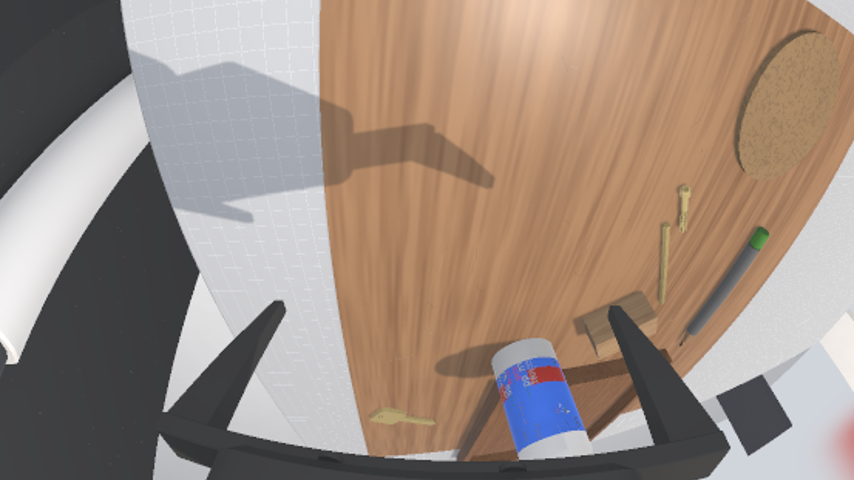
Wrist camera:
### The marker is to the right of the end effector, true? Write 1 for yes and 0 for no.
1

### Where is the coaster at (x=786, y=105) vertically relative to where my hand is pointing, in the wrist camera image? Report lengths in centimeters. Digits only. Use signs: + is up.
+6.0

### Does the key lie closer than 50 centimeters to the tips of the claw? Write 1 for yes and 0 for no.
1

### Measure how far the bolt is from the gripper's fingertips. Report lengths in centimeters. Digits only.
14.0

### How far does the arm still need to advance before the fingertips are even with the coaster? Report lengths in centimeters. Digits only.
7.6

